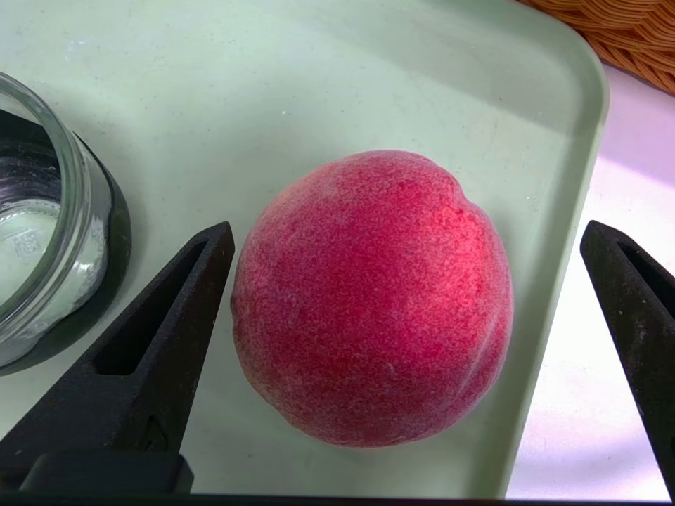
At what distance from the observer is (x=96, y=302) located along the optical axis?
131 mm

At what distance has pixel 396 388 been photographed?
8.8cm

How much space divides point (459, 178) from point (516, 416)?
8.7cm

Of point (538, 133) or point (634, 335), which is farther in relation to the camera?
point (538, 133)

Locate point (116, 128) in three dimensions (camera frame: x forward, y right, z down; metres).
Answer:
(0.169, -0.079, -0.045)

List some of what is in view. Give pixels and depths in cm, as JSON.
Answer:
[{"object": "green tray", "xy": [335, 71], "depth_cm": 18.1}]

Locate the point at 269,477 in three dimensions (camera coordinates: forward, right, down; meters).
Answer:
(0.139, -0.020, 0.068)

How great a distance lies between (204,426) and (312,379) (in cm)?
6.8

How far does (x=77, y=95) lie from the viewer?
17.2 cm

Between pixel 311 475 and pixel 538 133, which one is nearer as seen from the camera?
pixel 311 475

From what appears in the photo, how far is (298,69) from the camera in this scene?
180 mm

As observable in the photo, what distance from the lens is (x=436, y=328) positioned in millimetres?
85

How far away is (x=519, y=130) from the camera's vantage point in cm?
17.9

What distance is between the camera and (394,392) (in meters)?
0.088

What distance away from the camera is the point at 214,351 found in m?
0.149

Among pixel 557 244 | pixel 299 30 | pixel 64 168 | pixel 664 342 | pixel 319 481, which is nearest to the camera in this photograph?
pixel 664 342

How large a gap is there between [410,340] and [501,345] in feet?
0.089

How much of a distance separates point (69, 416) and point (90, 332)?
90mm
